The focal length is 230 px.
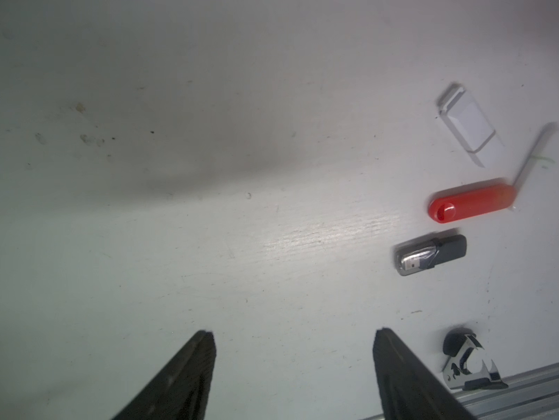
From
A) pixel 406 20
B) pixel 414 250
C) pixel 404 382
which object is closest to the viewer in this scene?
pixel 404 382

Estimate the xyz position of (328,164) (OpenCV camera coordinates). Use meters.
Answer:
(0.032, -0.027, 0.149)

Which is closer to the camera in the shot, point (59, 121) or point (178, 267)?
point (59, 121)

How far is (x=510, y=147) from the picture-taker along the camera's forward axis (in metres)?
0.153

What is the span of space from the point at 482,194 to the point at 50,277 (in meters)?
0.296

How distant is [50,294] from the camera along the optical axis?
166 mm

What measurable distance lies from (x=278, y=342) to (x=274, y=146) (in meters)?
0.147

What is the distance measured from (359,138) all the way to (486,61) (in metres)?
0.089

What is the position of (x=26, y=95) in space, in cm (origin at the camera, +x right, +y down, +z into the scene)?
(-12.7, -5.4, 12.9)

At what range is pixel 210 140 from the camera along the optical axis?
14.1cm

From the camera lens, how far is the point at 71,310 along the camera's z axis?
17.1 centimetres

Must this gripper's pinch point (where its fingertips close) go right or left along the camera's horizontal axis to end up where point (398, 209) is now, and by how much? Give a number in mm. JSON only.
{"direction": "right", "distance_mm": 78}

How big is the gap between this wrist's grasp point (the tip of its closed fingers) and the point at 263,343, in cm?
11.3

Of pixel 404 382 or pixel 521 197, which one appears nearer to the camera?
pixel 404 382

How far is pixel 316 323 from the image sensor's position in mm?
192

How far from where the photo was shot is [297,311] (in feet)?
0.610

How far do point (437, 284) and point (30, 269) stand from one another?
0.290 metres

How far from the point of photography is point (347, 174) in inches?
6.00

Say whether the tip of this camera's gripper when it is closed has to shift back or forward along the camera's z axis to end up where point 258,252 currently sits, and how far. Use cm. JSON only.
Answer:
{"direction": "forward", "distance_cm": 7.1}

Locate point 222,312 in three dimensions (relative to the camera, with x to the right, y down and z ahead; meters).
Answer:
(-0.042, 0.072, 0.181)

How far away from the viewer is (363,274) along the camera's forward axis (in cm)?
17.9

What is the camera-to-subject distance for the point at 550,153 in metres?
0.156

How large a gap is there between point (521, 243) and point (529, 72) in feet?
0.409

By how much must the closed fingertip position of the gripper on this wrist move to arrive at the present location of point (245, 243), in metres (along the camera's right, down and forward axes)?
(-0.030, -0.028, 0.068)

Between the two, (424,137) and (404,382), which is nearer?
(404,382)

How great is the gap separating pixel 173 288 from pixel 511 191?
9.89 inches

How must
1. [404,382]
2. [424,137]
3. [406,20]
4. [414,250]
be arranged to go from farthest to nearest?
[414,250], [424,137], [406,20], [404,382]
